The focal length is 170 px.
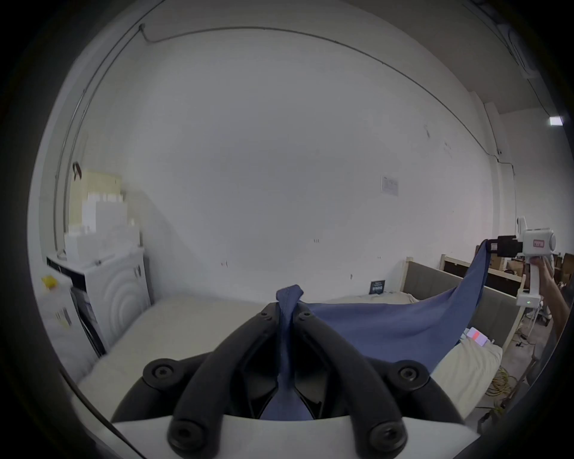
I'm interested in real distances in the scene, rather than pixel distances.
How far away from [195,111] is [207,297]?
141.3 cm

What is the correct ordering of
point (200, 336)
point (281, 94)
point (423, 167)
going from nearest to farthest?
point (200, 336)
point (281, 94)
point (423, 167)

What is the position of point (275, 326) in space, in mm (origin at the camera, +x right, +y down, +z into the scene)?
(-7, 51, 81)

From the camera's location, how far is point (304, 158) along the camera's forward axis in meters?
1.154

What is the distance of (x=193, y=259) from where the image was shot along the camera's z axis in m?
1.082

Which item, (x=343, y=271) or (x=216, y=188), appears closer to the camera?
(x=216, y=188)

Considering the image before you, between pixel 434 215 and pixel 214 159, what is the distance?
7.362ft

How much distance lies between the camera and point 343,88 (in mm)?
1141

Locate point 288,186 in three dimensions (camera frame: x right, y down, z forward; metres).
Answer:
(0.008, -0.306, 1.154)

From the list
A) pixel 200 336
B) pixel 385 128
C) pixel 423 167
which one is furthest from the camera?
pixel 423 167

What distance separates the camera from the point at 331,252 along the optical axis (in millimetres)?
1251

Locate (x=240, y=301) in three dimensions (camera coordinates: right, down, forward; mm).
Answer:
(-342, 514, 1129)

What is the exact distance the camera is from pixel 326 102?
113.2 centimetres

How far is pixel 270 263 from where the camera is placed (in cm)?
117.6

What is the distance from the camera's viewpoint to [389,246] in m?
1.352

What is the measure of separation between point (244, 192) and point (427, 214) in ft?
5.998

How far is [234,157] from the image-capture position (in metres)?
1.071

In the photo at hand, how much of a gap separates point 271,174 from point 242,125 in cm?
44.2

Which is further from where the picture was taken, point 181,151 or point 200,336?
point 181,151

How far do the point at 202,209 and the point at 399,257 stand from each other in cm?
173.0

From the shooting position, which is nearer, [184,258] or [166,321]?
[166,321]

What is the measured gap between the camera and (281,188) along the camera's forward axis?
1.147 metres

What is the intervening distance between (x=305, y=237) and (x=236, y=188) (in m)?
0.586
